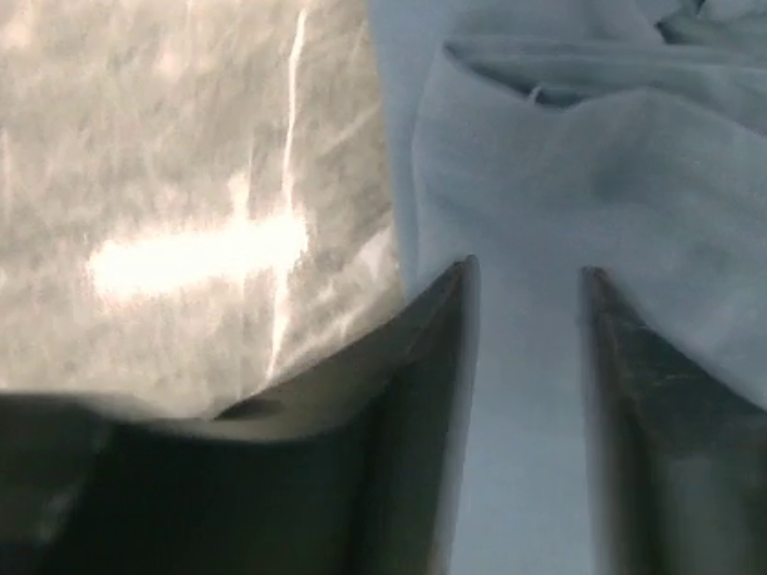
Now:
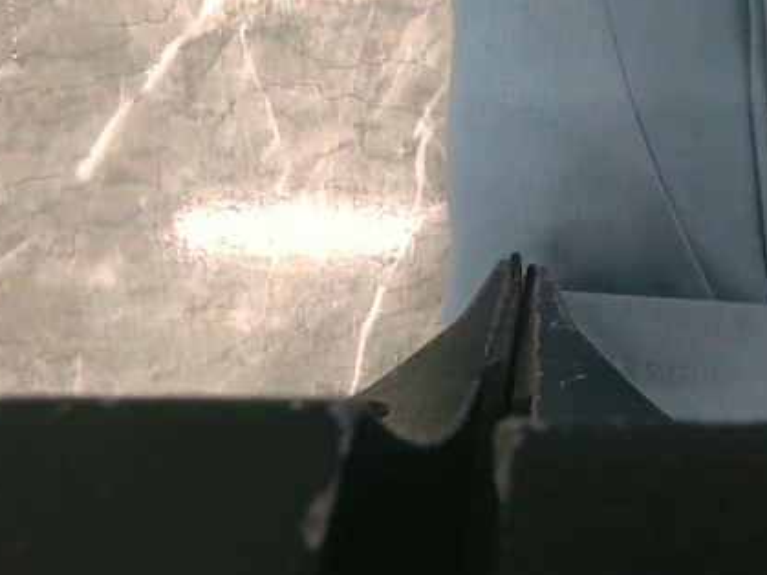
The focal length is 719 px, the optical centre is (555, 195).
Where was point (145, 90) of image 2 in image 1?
out of view
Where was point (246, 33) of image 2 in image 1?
out of view
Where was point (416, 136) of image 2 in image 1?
out of view
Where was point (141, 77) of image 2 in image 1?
out of view
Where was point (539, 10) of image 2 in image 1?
out of view
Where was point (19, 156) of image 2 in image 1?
out of view
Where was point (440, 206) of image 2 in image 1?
out of view
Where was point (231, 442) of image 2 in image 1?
on the gripper
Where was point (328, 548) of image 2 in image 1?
on the gripper
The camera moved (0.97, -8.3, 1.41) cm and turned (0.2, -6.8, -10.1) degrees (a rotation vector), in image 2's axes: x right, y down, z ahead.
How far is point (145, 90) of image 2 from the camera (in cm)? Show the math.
Match in image 1: out of view, so can't triangulate
Estimated depth ≈ 17.1 cm
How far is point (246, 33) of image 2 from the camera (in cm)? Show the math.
Match in image 1: out of view, so can't triangulate
Estimated depth ≈ 16.8 cm
